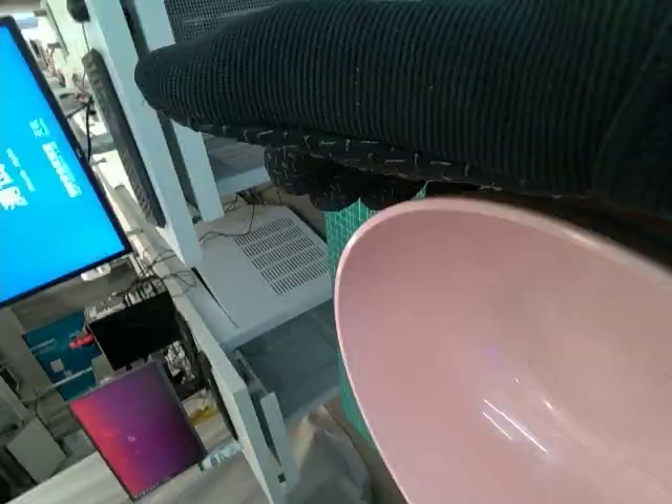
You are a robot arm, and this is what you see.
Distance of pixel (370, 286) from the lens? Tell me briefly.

About 13.7 centimeters.

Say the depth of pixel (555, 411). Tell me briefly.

Estimated at 15.6 centimeters.

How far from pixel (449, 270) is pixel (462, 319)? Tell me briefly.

About 2.9 centimeters apart.

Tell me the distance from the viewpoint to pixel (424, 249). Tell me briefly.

Its depth is about 12.4 centimeters.

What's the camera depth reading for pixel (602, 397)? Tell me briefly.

Looks like 14.1 centimeters.

